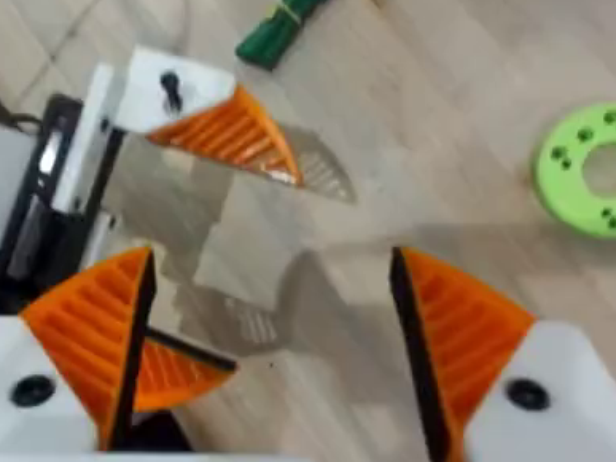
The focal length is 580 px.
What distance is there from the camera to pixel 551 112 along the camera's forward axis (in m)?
0.41

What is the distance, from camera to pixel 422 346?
5.85 inches

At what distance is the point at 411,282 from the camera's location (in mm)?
168

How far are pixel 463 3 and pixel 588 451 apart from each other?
371 mm

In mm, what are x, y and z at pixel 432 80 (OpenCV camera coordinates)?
(88, -108, 424)

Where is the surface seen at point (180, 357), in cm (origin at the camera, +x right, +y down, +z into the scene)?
(-6.2, 6.1, 27.7)

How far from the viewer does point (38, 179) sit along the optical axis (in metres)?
0.26

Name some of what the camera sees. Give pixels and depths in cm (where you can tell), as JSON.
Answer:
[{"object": "vegetable", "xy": [293, 11], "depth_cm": 42.0}, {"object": "lime-green ring", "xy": [612, 168]}]

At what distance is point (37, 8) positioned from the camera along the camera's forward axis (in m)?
0.47

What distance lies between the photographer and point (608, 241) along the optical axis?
40.8 centimetres

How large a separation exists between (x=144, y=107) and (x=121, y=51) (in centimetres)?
22.7

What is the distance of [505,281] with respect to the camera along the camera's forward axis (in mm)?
419

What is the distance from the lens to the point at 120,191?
18.35 inches

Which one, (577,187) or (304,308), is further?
(304,308)

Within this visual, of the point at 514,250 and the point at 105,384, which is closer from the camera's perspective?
the point at 105,384

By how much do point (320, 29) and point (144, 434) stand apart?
342 mm

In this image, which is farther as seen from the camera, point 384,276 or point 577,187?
point 384,276

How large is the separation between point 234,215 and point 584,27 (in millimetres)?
277
